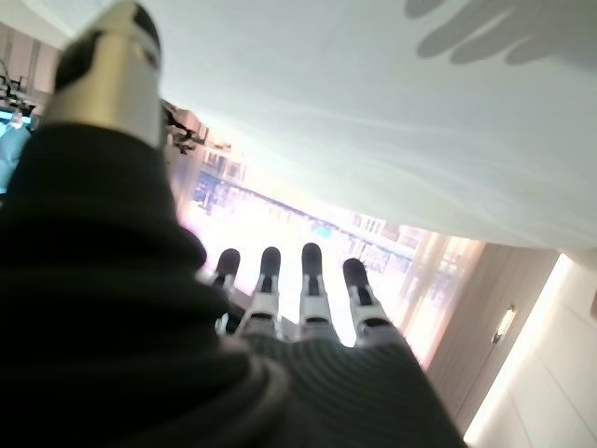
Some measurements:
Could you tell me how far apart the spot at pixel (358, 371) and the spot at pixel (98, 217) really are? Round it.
0.06 m
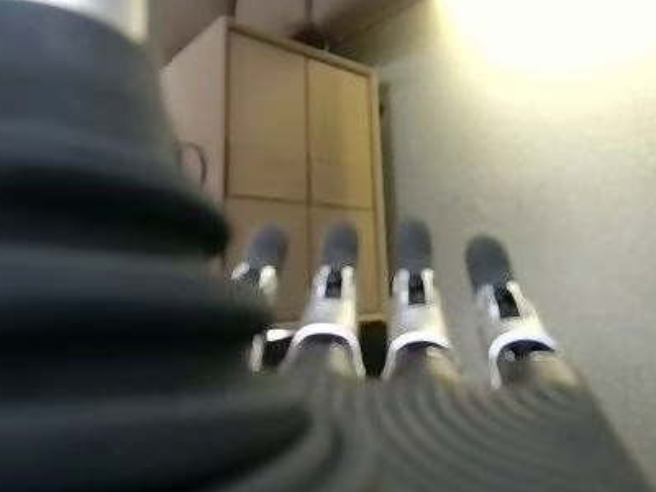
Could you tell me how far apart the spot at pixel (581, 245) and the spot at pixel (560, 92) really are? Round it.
0.22 m
